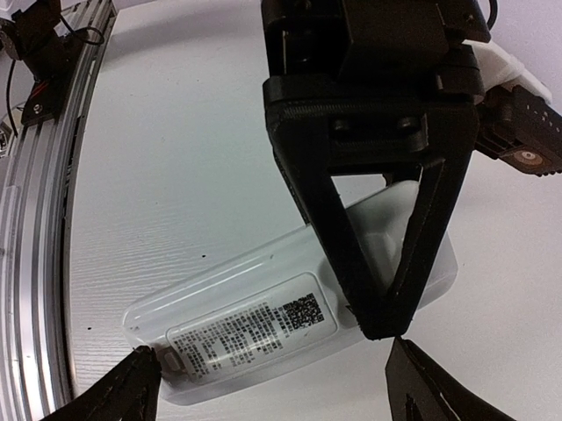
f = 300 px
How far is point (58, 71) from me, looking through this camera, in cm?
~33.1 cm
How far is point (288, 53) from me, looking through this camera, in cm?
~7.5 cm
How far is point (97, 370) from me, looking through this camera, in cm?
~22.4 cm
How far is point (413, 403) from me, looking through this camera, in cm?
~7.5 cm
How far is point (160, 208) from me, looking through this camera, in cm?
~28.5 cm
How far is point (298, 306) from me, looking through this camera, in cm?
~9.5 cm
